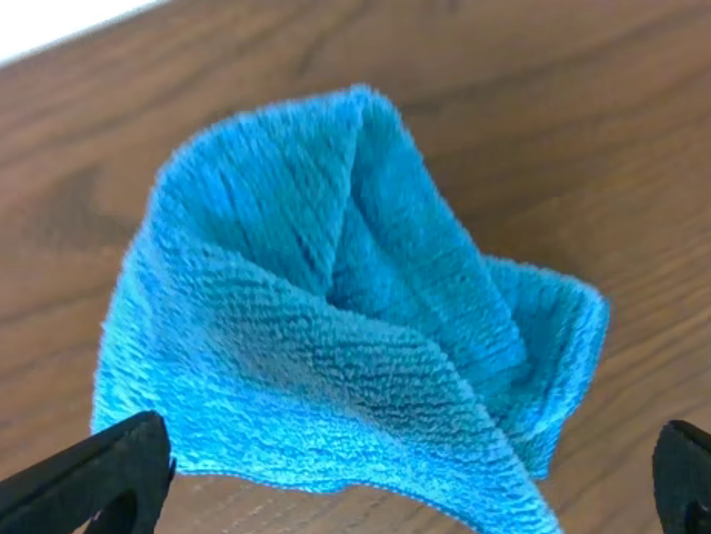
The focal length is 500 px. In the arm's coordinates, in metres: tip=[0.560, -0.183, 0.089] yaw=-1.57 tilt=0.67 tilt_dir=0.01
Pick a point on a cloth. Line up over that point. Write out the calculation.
Cloth: at (348, 354)
Going straight down, the gripper lands at: (408, 441)
Gap right in the image ≈ -0.015 m
Gap up in the image ≈ 0.022 m
Image right, in the arm's axes = (cos(yaw), sin(yaw)) = (cos(-1.57), sin(-1.57)) = (0.001, -1.000)
Image up, in the arm's axes = (-sin(yaw), cos(yaw)) = (1.000, 0.001)
Move = gap right × image right + gap up × image up = -0.015 × (0.001, -1.000) + 0.022 × (1.000, 0.001) = (0.022, 0.015) m
New position = tip + move = (0.560, -0.183) + (0.022, 0.015) = (0.582, -0.168) m
Length of the move = √(0.022² + 0.015²) = 0.027 m
Lined up before moving (within 0.02 m)? 0.027 ≥ 0.02, so no
